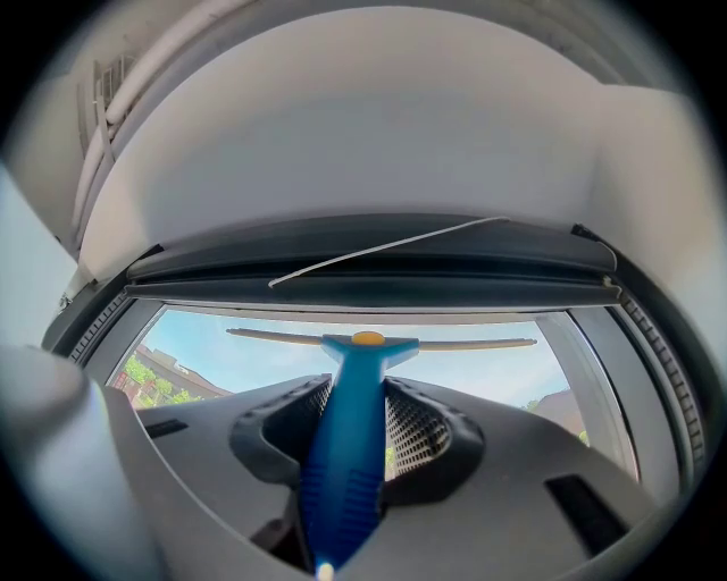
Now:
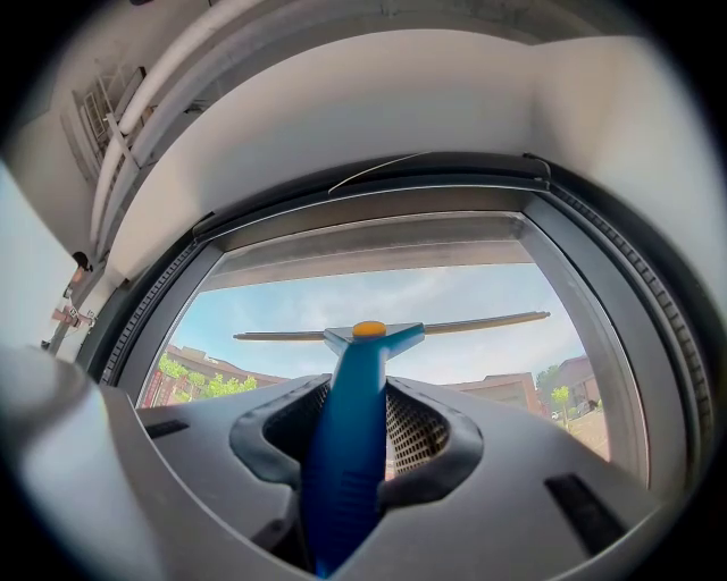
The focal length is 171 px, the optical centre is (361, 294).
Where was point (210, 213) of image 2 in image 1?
[157, 247]
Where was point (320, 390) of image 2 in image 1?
on the gripper
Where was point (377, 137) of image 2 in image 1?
[380, 173]
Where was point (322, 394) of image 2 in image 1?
on the gripper
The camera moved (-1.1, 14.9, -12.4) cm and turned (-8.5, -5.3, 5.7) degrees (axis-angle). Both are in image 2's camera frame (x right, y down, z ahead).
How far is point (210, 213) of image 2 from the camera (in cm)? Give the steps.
In image 1: (157, 247)
Lens distortion: too large to triangulate
Depth by eye ≈ 38.5 cm
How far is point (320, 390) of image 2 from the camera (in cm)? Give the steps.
In image 1: it moves with the camera, so can't triangulate
Depth by eye ≈ 8.4 cm
